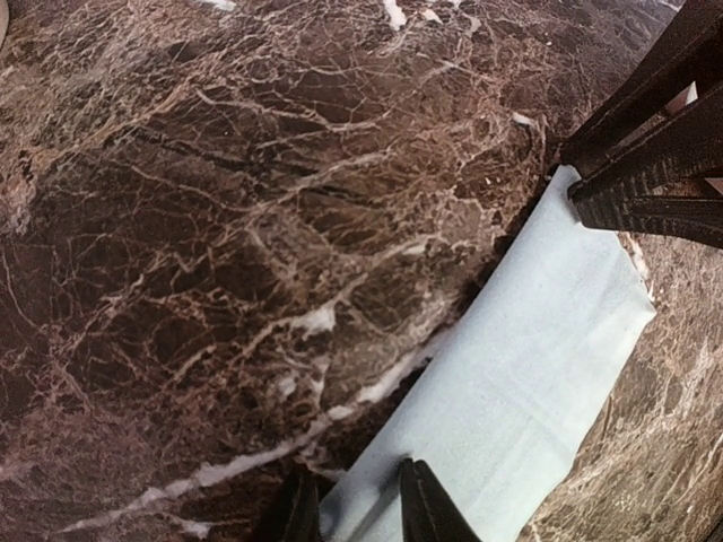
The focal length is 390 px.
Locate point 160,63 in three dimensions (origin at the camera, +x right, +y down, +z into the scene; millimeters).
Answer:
(-57, -63, 95)

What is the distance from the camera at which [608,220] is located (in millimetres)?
104

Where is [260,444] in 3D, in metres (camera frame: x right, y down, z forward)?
(-0.024, 0.045, 0.094)

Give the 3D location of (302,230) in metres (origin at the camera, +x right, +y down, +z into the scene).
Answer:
(-0.013, -0.011, 0.100)

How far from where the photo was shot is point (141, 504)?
3.35 inches

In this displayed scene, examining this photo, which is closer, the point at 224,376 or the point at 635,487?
the point at 224,376

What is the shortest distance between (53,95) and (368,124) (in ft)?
0.33

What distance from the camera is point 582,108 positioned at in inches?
4.88

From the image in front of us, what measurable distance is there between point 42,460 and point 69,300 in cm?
5.0

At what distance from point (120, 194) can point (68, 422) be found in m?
0.07

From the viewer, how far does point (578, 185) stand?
105 mm

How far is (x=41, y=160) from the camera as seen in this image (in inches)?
3.39

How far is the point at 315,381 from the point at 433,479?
0.04 metres

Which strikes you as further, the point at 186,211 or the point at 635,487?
the point at 635,487

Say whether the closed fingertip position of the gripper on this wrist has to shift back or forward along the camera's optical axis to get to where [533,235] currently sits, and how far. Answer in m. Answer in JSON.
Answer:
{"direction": "forward", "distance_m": 0.020}

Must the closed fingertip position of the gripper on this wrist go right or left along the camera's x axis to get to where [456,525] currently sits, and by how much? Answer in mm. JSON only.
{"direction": "right", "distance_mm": 17}

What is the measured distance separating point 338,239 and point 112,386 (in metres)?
0.07

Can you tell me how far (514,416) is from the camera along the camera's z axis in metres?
0.11

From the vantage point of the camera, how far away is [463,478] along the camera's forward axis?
102mm

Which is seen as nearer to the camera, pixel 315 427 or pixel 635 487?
pixel 315 427

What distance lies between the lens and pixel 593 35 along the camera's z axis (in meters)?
0.13

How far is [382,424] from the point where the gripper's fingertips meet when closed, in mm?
16

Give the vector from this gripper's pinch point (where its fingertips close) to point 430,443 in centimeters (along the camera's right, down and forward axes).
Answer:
(2.0, -0.5, 0.9)

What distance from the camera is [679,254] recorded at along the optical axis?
131mm

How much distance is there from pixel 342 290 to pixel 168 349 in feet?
0.16
